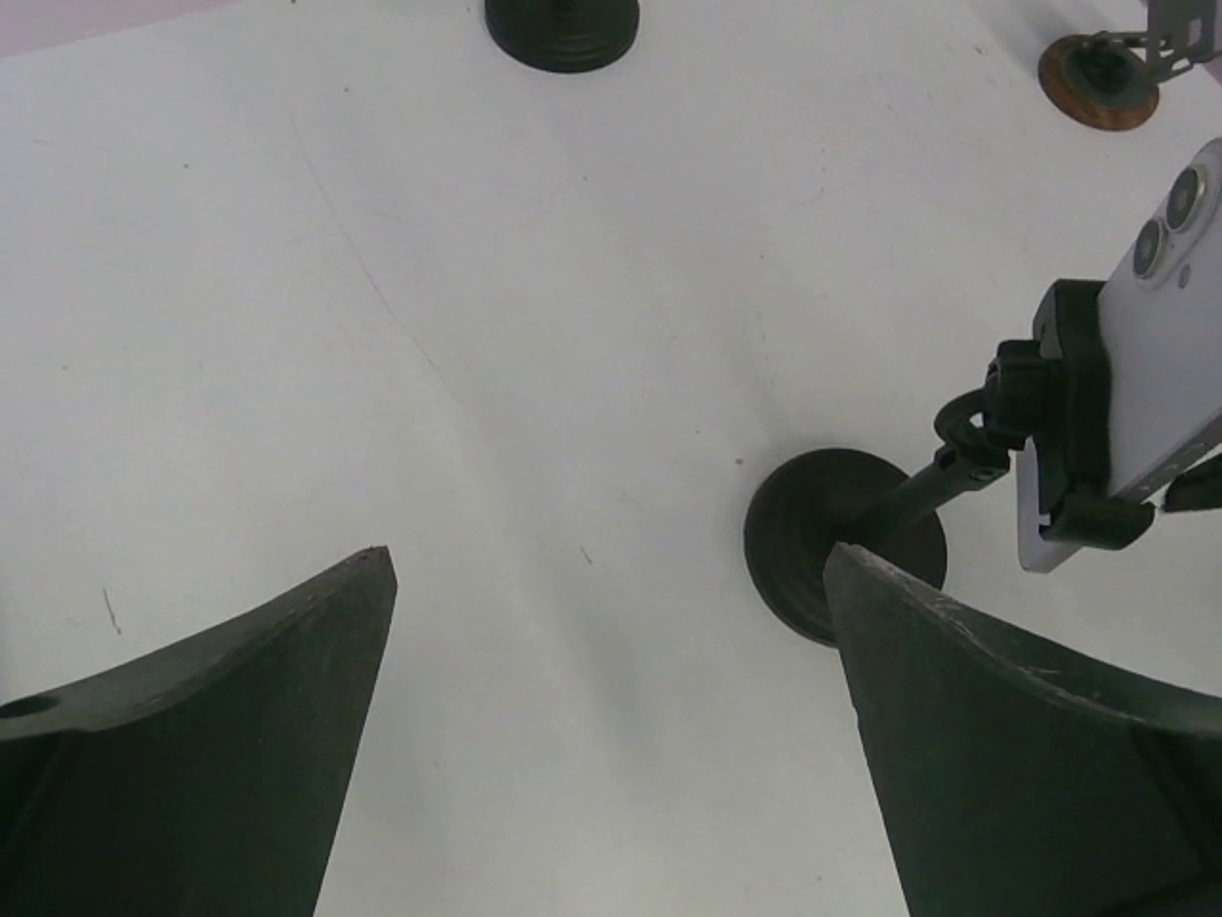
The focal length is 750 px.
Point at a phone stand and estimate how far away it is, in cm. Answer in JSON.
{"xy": [558, 37], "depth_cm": 52.3}
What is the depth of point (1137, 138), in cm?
56.3
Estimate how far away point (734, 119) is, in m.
0.53
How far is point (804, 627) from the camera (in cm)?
39.5
